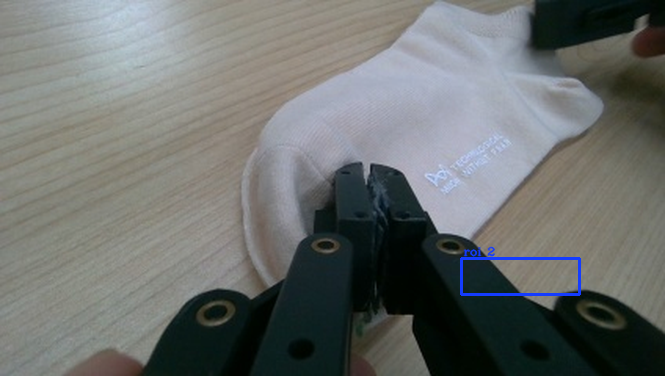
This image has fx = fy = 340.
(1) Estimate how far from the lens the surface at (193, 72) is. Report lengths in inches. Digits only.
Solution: 5.2
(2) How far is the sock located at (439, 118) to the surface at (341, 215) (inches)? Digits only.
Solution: 3.1
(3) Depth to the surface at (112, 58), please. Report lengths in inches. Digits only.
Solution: 5.0
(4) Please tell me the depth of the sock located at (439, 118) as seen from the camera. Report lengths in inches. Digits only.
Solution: 5.3
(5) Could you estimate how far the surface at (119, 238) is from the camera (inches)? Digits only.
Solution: 3.7
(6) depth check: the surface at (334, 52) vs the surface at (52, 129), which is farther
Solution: surface at (334, 52)
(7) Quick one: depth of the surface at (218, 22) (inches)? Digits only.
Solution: 5.9
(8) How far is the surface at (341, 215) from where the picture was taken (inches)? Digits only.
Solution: 3.0
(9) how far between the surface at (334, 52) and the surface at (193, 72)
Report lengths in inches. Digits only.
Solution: 2.5
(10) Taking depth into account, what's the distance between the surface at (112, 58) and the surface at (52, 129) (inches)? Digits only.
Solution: 1.4
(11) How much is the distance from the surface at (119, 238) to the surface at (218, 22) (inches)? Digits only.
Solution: 4.1
